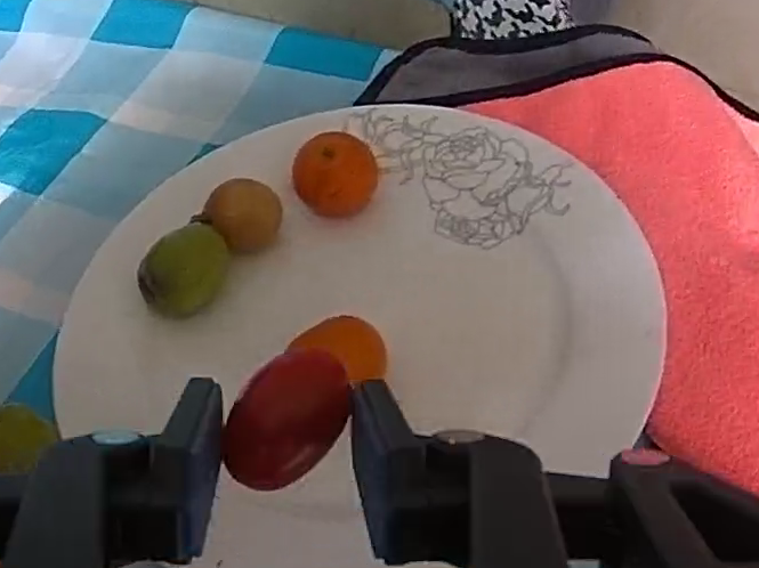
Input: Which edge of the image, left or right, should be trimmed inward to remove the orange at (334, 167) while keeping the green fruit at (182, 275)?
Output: Right.
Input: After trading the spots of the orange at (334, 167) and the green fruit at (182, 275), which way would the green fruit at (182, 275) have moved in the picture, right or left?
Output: Right.
